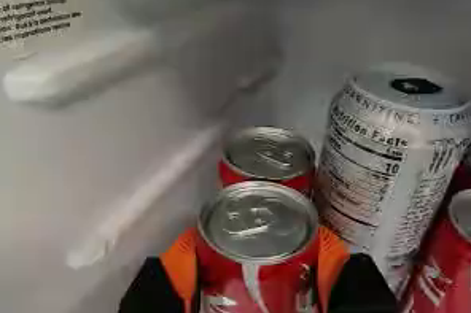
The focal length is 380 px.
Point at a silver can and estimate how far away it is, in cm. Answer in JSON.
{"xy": [395, 140], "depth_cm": 15.6}
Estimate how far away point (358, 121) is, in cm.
16.4
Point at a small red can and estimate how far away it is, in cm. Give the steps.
Pixel: (258, 243)
Opposite edges: (201, 285), (309, 285)
Size in pixels = 309 - 201 = 108 px
True size ≈ 4.2 cm
Distance from the camera = focal length * true size / size in pixels = 380 * 4.2 / 108 = 14.8 cm
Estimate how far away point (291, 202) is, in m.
0.159
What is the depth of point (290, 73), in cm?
37.6
